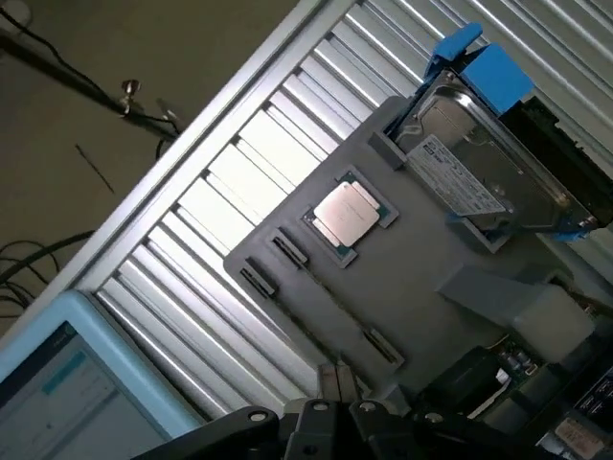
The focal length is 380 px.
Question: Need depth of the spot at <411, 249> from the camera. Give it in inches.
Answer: 12.4 inches

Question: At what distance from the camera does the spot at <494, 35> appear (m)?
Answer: 0.319 metres

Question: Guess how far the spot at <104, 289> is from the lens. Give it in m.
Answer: 0.335 metres

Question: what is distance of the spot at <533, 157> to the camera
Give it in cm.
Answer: 16.6 centimetres

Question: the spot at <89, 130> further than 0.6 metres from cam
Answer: Yes

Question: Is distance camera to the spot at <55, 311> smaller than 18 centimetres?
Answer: No

